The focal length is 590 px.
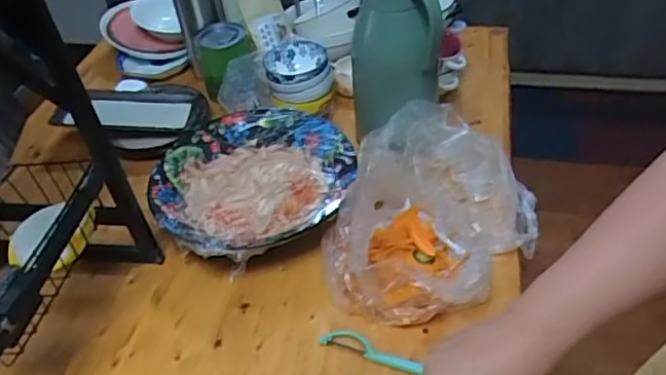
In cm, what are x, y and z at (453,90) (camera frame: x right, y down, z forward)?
(22.1, -17.7, 108.0)

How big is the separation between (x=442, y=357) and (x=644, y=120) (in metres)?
1.744

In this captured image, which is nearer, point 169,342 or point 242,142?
point 169,342

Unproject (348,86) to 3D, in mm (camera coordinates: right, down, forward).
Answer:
(29, -186, 1088)

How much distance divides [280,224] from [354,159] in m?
0.147

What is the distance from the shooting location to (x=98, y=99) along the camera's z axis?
1063 millimetres

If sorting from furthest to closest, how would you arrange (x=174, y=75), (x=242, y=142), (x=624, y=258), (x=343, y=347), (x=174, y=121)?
(x=174, y=75) → (x=174, y=121) → (x=242, y=142) → (x=343, y=347) → (x=624, y=258)

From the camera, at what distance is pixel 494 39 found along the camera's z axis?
121.6 centimetres

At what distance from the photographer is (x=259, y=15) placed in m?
1.119

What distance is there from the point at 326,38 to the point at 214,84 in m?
0.232

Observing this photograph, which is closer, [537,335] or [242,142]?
[537,335]

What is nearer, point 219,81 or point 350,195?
point 350,195

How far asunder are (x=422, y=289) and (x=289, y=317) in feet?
0.611

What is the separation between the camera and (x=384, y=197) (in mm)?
841

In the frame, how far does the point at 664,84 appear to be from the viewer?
2046 millimetres

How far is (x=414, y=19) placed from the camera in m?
0.818

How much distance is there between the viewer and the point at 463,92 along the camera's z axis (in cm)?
109.4

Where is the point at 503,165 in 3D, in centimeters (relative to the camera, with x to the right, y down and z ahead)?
(25.3, -3.2, 87.8)

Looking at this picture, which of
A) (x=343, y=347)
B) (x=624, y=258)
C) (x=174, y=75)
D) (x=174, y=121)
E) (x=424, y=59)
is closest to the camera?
(x=624, y=258)

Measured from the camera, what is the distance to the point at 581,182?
175.9cm

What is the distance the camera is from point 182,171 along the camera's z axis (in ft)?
2.990

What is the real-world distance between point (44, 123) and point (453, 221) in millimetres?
731

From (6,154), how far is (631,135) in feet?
6.008
